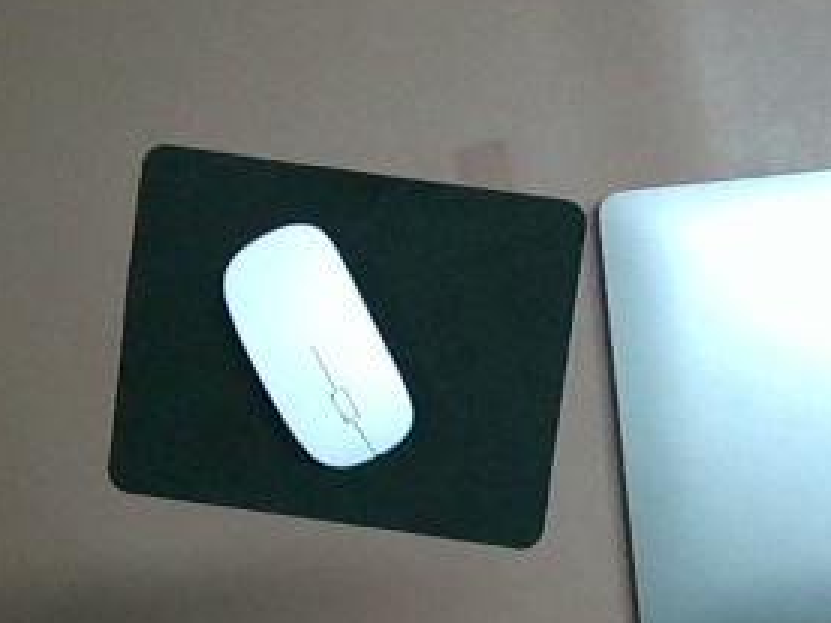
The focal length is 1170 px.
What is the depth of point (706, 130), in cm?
52.8
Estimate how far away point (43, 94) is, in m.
0.532
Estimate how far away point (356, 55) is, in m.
0.528
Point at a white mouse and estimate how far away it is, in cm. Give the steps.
Position in the image: (308, 335)
Endpoints: (259, 236), (371, 459)
Apparent size = sqrt((371 - 259)**2 + (459 - 236)**2) = 250 px
True size ~ 11.1 cm
Depth = focal length * true size / apparent size = 1170 * 11.1 / 250 = 51.9 cm
